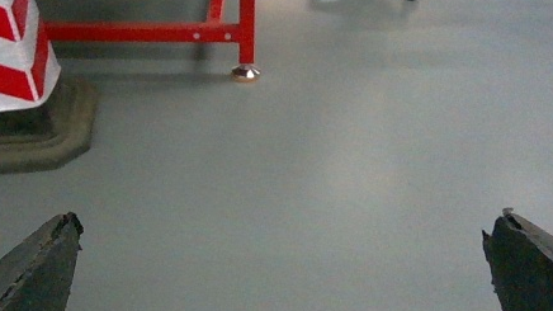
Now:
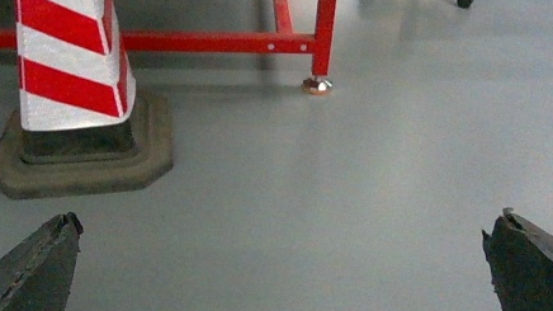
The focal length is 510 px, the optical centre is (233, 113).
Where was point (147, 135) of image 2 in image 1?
[68, 119]
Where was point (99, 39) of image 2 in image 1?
[9, 27]
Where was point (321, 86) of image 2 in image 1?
[249, 74]
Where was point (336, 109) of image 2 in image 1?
[263, 97]
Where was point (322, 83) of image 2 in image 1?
[250, 71]
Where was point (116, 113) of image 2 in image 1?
[30, 97]
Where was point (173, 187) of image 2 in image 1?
[85, 167]
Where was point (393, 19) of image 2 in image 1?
[338, 11]
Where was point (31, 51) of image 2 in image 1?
out of view
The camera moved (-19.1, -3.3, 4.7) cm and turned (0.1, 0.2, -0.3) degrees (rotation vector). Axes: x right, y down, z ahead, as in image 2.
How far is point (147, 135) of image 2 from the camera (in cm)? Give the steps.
Same point in image 1: (68, 119)
Lens distortion: small
With the camera's turn undone = (68, 119) rotated by (-0.1, -0.2, 0.3) degrees = (66, 119)
Disparity in x = 66 - 147 = -81 px
Pixels from centre = 66 - 233 = -167 px
Depth = (focal length · move right - pixels from centre · move ahead) / disparity = (510 · (-19.1) - (-167) · 4.7) / (-81) = (-9741 - (-784.9)) / (-81) = -8956.1 / (-81) = 110.6 cm
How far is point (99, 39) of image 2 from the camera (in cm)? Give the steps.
Same point in image 1: (9, 27)
Lens distortion: small
With the camera's turn undone = (9, 27) rotated by (-0.1, -0.2, 0.3) degrees = (7, 27)
Disparity in x = 7 - 99 = -92 px
Pixels from centre = 7 - 233 = -226 px
Depth = (focal length · move right - pixels from centre · move ahead) / disparity = (510 · (-19.1) - (-226) · 4.7) / (-92) = (-9741 - (-1062.2)) / (-92) = -8678.8 / (-92) = 94.3 cm
